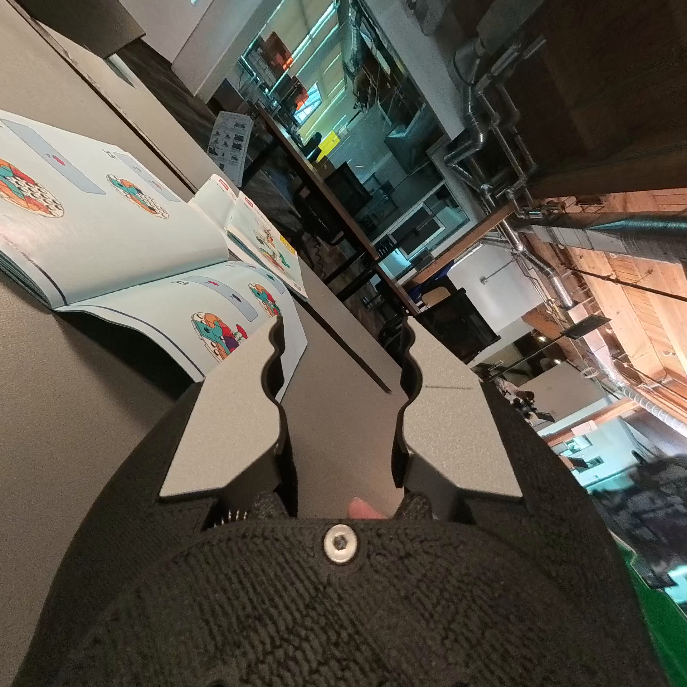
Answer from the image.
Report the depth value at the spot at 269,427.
7.7 cm

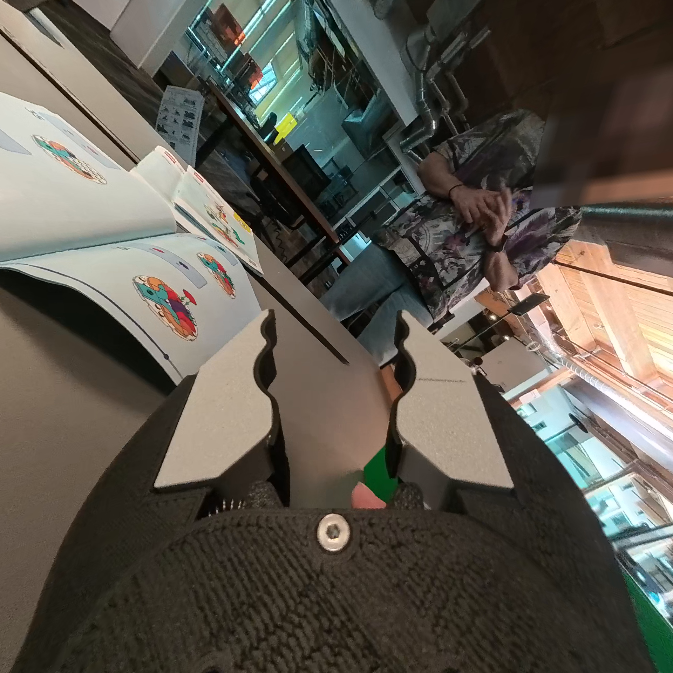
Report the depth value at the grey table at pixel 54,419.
10.7 cm

